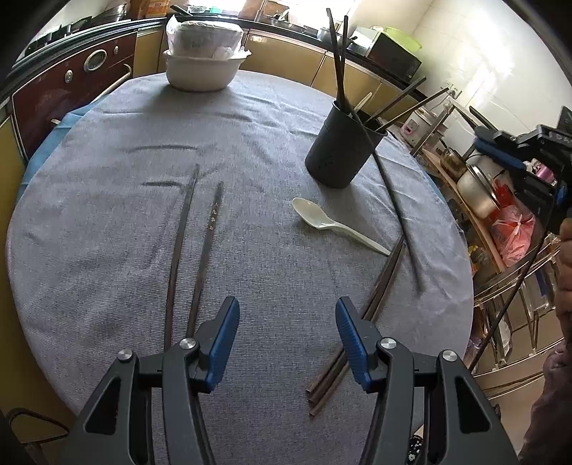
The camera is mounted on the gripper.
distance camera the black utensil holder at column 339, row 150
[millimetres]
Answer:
245 mm
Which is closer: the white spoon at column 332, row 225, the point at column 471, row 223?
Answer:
the white spoon at column 332, row 225
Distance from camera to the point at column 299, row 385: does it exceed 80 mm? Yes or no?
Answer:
yes
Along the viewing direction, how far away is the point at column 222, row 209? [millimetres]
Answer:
209 mm
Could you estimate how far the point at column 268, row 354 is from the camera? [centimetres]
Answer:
15 cm
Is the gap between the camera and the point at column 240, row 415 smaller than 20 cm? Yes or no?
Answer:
yes
